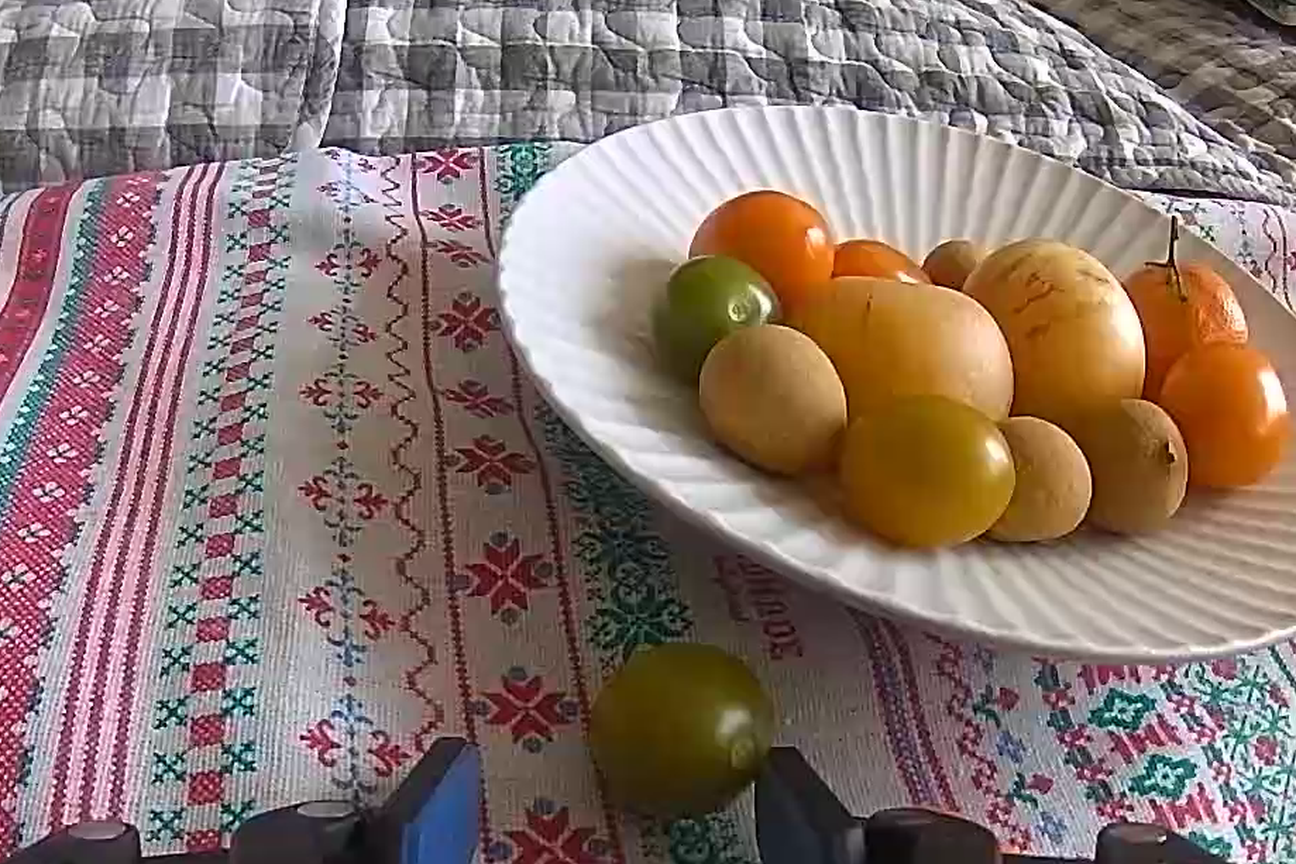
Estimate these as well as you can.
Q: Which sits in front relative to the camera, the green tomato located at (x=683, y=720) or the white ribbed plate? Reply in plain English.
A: The green tomato, it seems.
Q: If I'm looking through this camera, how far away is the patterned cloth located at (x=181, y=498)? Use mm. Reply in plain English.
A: Roughly 206 mm.
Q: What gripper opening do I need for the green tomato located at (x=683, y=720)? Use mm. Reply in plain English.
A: I'd estimate 29 mm.
